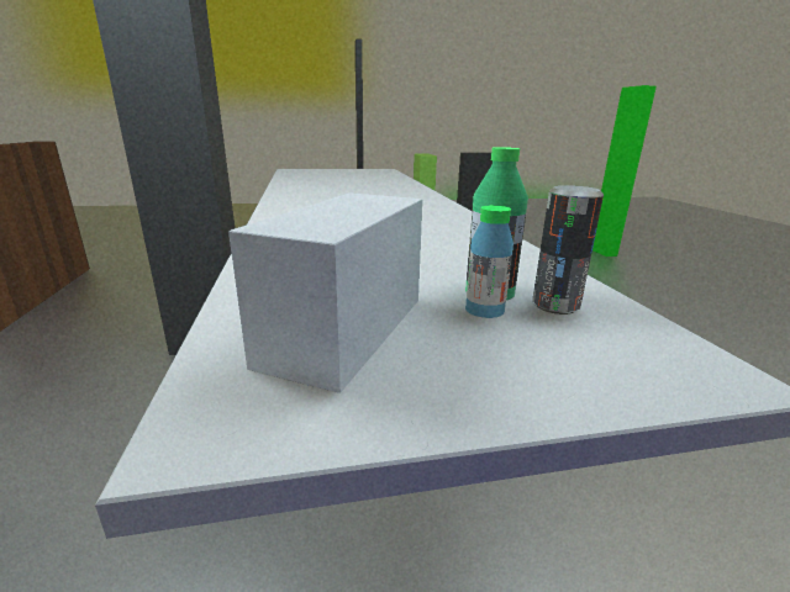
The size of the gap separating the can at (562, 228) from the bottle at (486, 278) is 0.038 metres.
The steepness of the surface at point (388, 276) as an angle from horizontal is 90°.
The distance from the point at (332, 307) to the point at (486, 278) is 0.201 metres.
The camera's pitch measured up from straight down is 67°.
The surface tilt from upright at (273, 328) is 0°.
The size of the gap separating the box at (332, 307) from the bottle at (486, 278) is 0.055 metres.
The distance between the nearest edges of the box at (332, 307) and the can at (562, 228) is 0.133 metres.
